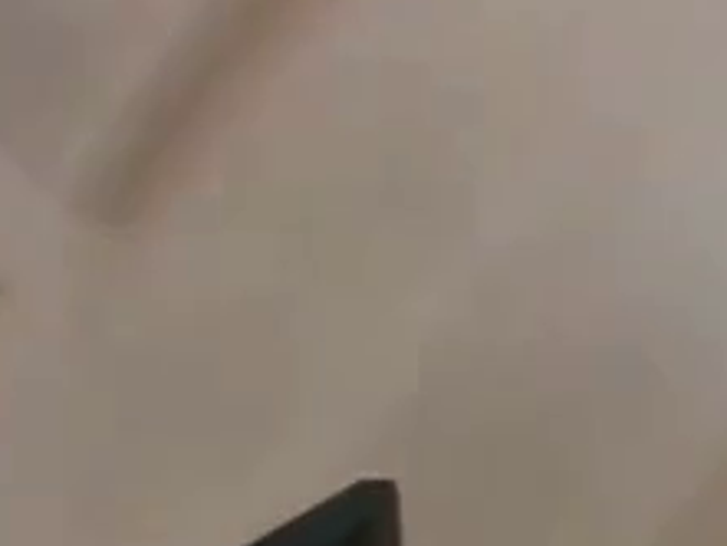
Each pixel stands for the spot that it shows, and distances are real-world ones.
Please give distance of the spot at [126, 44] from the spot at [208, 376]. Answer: 1.9 inches
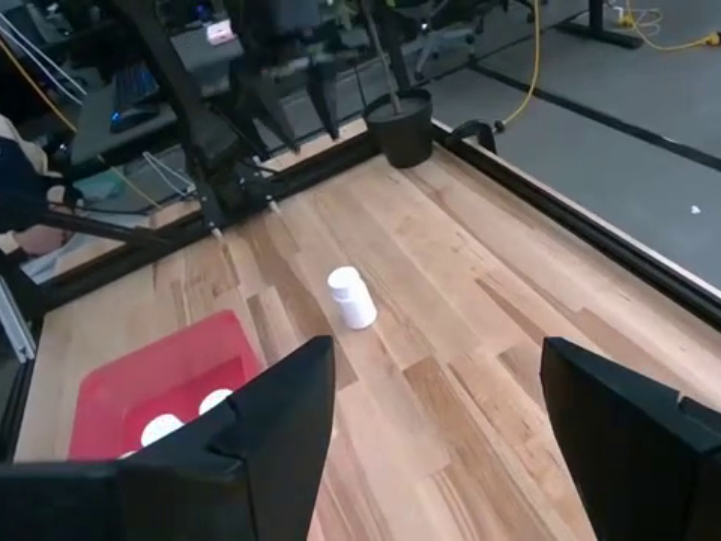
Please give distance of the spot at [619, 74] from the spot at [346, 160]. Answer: 96.4 inches
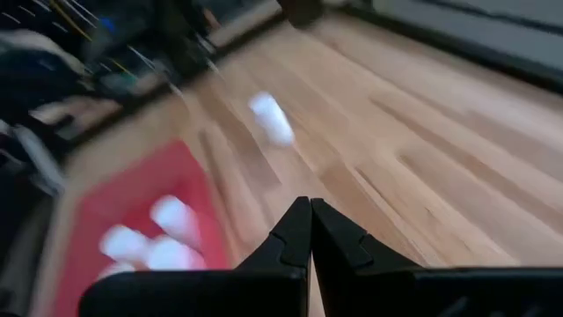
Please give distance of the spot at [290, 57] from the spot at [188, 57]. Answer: 10.2 inches
